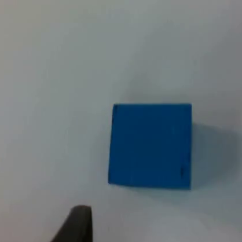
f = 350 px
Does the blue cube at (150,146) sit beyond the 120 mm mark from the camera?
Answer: Yes.
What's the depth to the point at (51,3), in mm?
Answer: About 332 mm.
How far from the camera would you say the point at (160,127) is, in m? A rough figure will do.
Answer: 0.22 m from the camera.
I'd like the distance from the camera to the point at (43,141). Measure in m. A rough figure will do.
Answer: 0.30 m from the camera.
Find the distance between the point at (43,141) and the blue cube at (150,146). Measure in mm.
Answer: It's about 114 mm.
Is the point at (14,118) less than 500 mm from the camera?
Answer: Yes.
